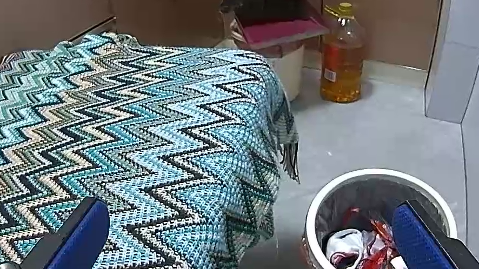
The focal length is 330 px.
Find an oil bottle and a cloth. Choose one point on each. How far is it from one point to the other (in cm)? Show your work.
Oil bottle: at (344, 56), depth: about 109.9 cm
Cloth: at (92, 142), depth: about 34.9 cm
Gap in the image plane: about 53.9 cm
Depth gap = 109.9 - 34.9 = 75.0 cm
Distance = sqrt(gap in the image plane^2 + depth gap^2) = sqrt(53.9^2 + 75.0^2) = 92.4 cm
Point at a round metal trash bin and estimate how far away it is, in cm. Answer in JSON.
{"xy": [379, 256], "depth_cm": 48.7}
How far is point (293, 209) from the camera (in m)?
0.82
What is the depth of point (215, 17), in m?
1.40
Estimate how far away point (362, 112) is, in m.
1.13
